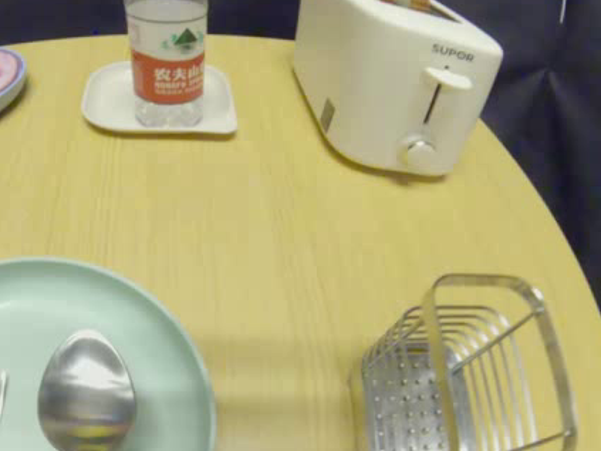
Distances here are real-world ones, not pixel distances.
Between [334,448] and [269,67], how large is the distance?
0.466 metres

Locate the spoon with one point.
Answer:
(87, 397)

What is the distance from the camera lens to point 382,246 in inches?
13.44

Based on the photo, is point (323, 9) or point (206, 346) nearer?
point (206, 346)

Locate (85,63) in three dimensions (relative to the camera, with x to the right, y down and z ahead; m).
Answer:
(-0.223, -0.231, 0.468)

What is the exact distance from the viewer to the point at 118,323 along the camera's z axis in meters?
0.226

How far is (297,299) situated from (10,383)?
18.0cm

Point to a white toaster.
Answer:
[394,70]

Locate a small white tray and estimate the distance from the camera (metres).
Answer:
[111, 107], 0.393 metres

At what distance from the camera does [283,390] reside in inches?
9.32

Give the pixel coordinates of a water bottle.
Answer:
[165,20]

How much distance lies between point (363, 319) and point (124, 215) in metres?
0.179

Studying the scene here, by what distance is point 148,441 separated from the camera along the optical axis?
0.190 meters

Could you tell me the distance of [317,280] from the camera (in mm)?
300

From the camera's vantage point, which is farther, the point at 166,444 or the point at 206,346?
the point at 206,346

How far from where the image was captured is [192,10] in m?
0.295

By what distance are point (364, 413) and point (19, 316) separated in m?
0.204

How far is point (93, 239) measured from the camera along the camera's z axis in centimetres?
28.0

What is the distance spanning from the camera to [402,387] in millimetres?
235

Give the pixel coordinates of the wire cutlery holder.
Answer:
[468,387]

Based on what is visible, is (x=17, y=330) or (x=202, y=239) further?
(x=202, y=239)

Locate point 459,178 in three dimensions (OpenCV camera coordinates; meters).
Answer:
(0.170, -0.062, 0.450)
